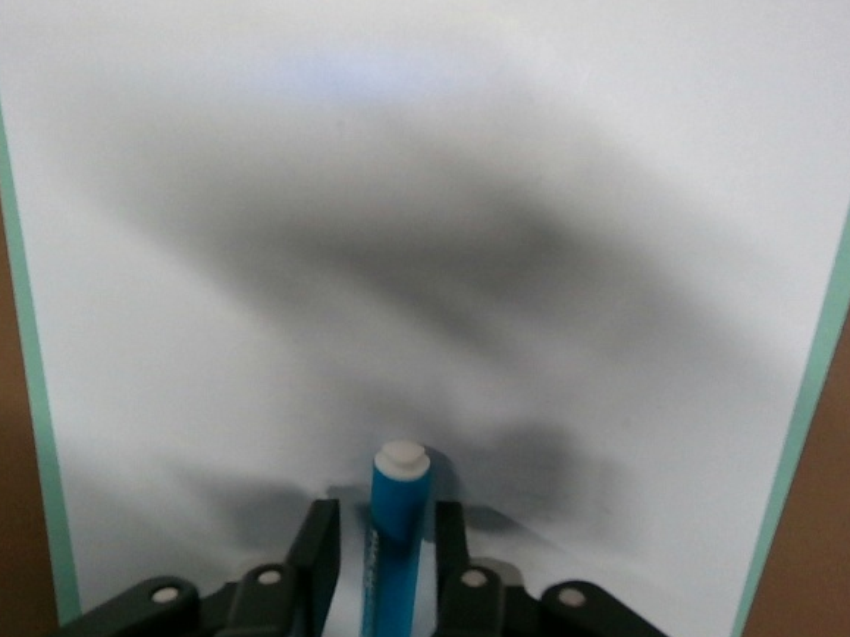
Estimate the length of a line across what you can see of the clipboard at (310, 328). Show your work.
Real size ~ 22.2 cm
Edge pixels: (22, 328), (836, 328)
Size in pixels = 836 - 22 = 814 px
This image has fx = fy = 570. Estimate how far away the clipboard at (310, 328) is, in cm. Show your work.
Distance = focal length * real size / size in pixels = 570 * 22.2 / 814 = 15.5 cm
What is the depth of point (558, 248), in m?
0.143
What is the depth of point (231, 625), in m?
0.101
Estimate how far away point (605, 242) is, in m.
0.142
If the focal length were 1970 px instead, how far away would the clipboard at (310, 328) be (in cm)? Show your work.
Distance = focal length * real size / size in pixels = 1970 * 22.2 / 814 = 53.7 cm
